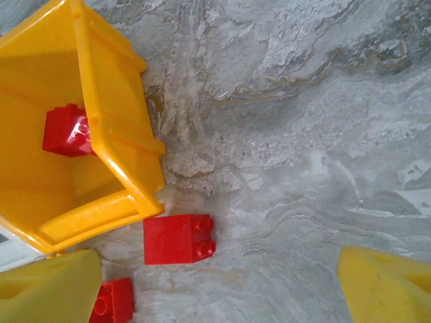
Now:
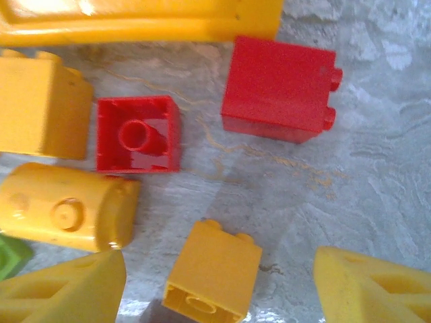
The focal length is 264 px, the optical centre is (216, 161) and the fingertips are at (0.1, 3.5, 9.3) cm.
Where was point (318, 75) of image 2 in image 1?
[183, 230]
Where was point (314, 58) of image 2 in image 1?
[179, 221]
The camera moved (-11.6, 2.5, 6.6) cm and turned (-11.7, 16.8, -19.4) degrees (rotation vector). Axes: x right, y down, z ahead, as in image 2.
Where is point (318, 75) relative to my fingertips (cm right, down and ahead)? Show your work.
Match in image 1: (183, 230)
Lens distortion: small
Corrected for the turn = (183, 230) rotated by (11.7, -16.8, 19.4) degrees = (88, 150)
Disparity in x = 88 - 318 = -230 px
Pixels from centre = 88 - 216 = -128 px
Depth = (focal length × move right - pixels from centre × move ahead) / disparity = (264 × (-11.6) - (-128) × 6.6) / (-230) = (-3062.4 - (-844.8)) / (-230) = -2217.6 / (-230) = 9.6 cm
Right of the camera = (x - centre x) × depth / focal length = (318 - 216) × 9.6 / 264 = 3.7 cm
Down from the camera = (y - centre y) × depth / focal length = (75 - 161) × 9.6 / 264 = -3.1 cm
From the fingertips = (right, down, depth) - fingertips = (3.7, -3.1, 9.6) - (0.1, 3.5, 9.3) = (3.6, -6.6, 0.3) cm
Would the fingertips close on that exact spot? no
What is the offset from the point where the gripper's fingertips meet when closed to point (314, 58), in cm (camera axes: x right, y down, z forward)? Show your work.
Match in image 1: (179, 221)
Lens distortion: small
Corrected for the turn = (179, 221) rotated by (11.7, -16.8, 19.4) degrees = (87, 139)
Disparity in x = 87 - 314 = -227 px
Pixels from centre = 87 - 216 = -129 px
Depth = (focal length × move right - pixels from centre × move ahead) / disparity = (264 × (-11.6) - (-129) × 6.6) / (-227) = (-3062.4 - (-851.4)) / (-227) = -2211 / (-227) = 9.7 cm
Right of the camera = (x - centre x) × depth / focal length = (314 - 216) × 9.7 / 264 = 3.6 cm
Down from the camera = (y - centre y) × depth / focal length = (58 - 161) × 9.7 / 264 = -3.8 cm
From the fingertips = (right, down, depth) - fingertips = (3.6, -3.8, 9.7) - (0.1, 3.5, 9.3) = (3.5, -7.3, 0.4) cm
Would the fingertips close on that exact spot? no
